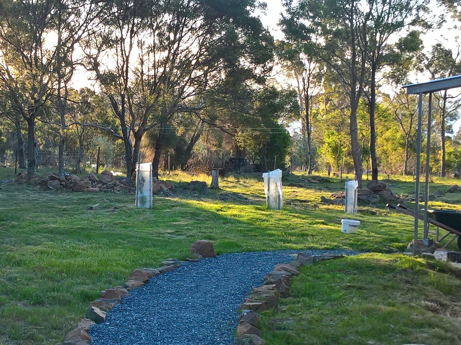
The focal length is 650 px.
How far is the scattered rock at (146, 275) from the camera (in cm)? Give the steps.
Edges: (128, 278), (160, 273)
True span ≈ 41.0 cm
Apparent span = √((160 - 128)² + (278 - 273)²) = 32 px
Distance from the camera = focal length × true span / apparent span = 650 × 41.0 / 32 = 832.8 cm
